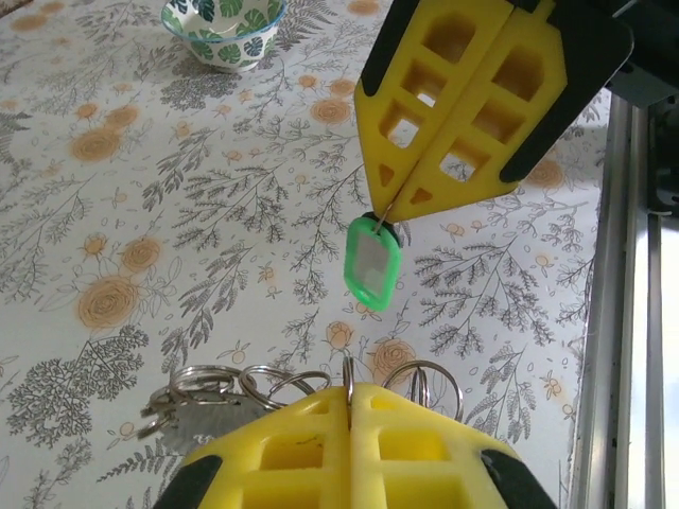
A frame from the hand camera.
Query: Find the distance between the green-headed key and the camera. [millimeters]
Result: 141 millimetres.
